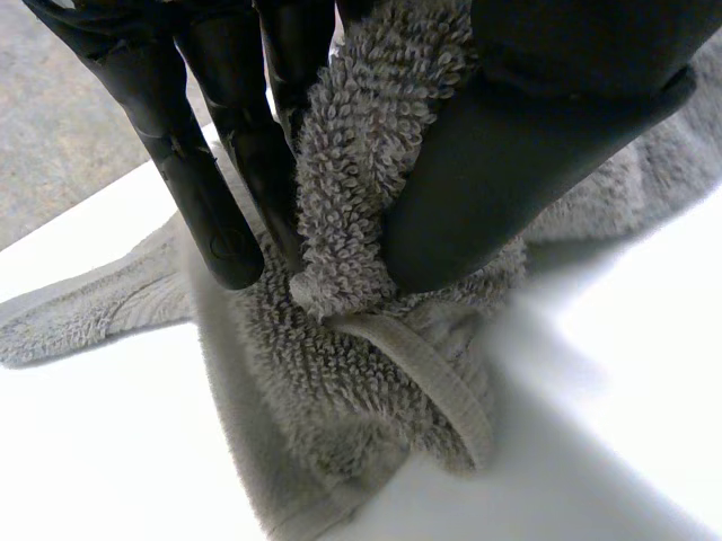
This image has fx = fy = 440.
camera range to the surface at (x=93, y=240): 48.8 cm.
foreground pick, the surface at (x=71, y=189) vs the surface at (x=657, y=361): The surface at (x=657, y=361).
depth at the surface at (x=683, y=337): 24.5 cm.
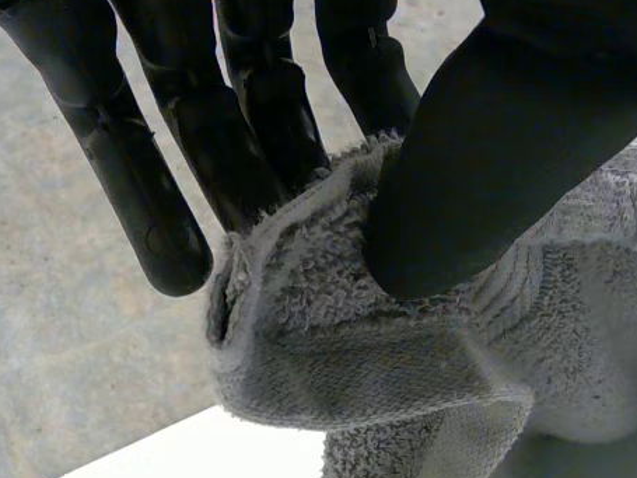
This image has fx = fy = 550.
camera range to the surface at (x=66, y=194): 56.4 cm.
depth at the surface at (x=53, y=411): 57.1 cm.
